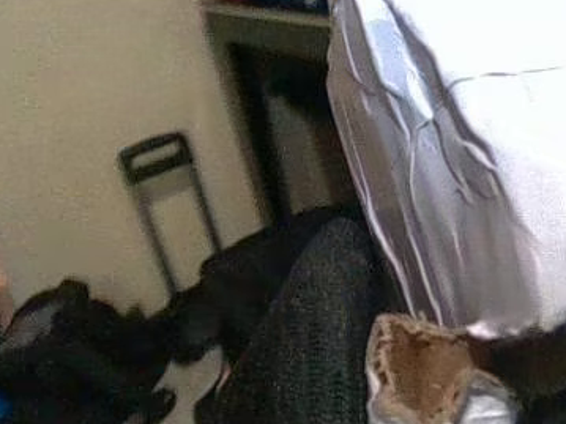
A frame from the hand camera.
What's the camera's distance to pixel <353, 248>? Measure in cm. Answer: 8.1 centimetres
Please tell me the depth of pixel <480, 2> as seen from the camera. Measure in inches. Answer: 2.6 inches
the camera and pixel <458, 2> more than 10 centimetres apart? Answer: no
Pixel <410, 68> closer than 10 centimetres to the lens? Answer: yes
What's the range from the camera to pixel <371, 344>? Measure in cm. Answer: 6.7 centimetres
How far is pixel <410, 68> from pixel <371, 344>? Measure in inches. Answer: 1.2 inches
